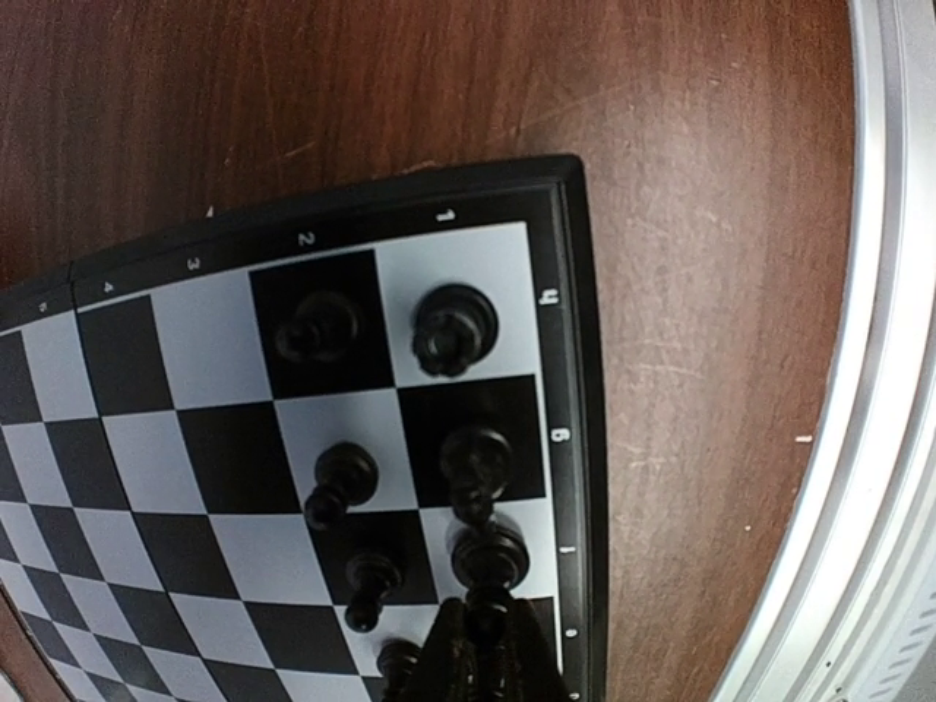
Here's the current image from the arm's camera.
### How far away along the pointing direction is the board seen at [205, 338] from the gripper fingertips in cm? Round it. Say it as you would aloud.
Four centimetres

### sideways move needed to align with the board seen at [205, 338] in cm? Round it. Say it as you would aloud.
Seven centimetres left

